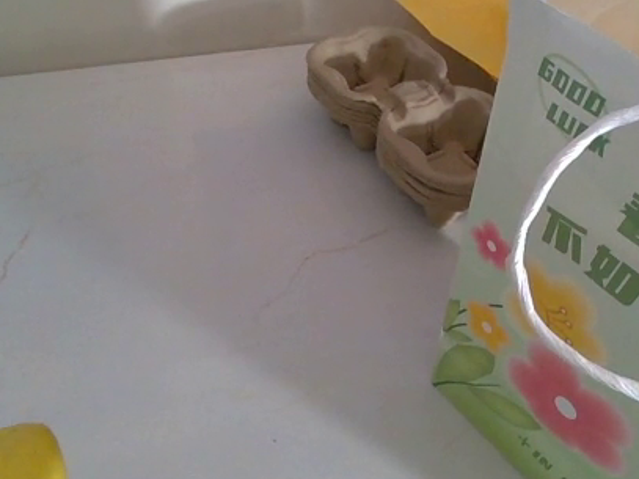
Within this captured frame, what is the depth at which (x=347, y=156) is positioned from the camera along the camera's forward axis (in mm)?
533

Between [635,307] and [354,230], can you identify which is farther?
[354,230]

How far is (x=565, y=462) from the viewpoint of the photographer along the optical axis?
0.993 ft

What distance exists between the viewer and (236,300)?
43.2cm

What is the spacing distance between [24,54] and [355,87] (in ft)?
1.105

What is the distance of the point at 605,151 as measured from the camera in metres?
0.190

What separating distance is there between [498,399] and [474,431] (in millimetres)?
46

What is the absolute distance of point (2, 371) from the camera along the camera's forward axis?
15.59 inches

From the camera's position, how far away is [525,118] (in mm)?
215

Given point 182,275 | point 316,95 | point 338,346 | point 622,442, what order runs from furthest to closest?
point 316,95, point 182,275, point 338,346, point 622,442

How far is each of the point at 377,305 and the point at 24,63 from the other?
453 millimetres

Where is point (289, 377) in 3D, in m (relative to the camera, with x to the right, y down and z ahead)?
(-0.018, 0.087, 0.392)

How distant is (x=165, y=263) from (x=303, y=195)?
12.1 cm

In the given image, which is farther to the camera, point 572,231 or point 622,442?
point 622,442

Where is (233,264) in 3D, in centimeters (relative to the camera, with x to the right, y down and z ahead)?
(-6.2, 1.8, 45.4)

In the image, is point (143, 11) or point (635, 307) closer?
point (635, 307)

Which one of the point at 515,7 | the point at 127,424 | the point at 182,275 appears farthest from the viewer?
the point at 182,275

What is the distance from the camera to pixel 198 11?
63.7 cm

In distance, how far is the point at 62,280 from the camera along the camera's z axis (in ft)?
1.457

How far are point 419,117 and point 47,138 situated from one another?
32.2 cm

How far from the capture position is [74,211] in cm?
48.9

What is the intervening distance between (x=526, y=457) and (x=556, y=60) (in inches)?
9.11

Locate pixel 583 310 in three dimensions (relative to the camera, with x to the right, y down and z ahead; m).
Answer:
(0.103, 0.027, 0.234)
